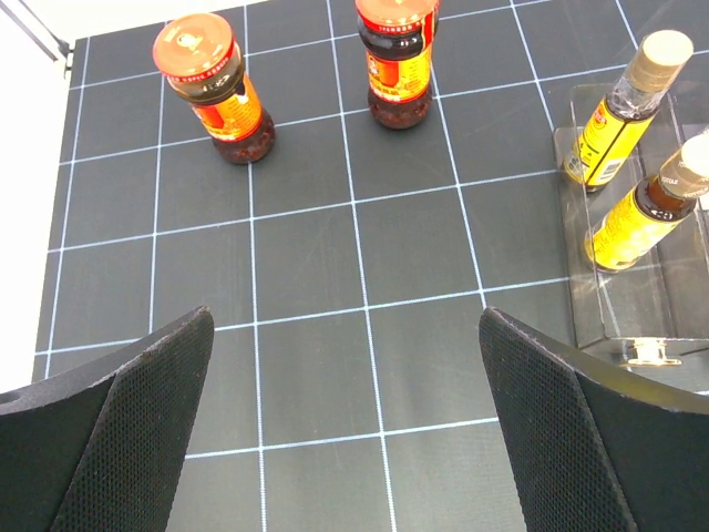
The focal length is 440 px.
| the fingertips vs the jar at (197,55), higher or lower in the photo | lower |
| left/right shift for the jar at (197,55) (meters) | left 0.12 |
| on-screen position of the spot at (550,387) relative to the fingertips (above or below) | below |
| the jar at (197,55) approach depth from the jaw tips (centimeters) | 26 |
